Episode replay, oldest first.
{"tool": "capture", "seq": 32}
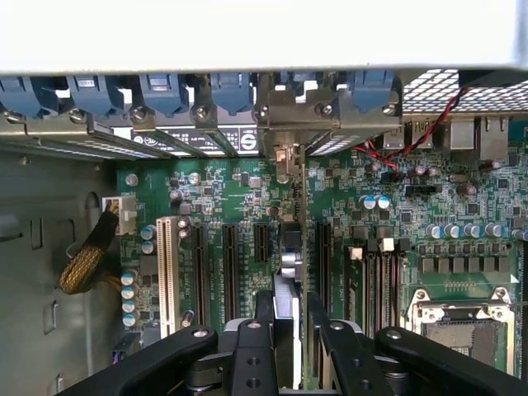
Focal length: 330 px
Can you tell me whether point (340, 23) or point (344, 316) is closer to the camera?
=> Point (340, 23).
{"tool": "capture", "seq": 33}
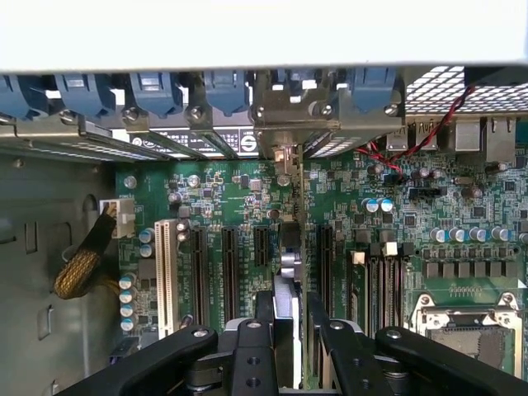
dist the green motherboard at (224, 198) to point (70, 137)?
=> 0.117 metres.
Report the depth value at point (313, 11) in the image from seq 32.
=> 0.063 metres.
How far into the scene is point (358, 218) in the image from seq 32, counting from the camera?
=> 0.217 metres.
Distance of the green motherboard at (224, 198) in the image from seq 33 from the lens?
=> 0.213 metres.
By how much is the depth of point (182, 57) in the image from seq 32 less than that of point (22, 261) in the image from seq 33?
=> 0.078 metres.
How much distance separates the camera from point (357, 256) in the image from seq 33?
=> 0.194 metres.
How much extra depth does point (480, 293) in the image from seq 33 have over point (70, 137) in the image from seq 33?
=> 0.111 metres.
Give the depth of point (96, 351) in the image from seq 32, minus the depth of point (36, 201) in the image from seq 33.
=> 0.048 metres.
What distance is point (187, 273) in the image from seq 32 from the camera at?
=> 0.218 metres.
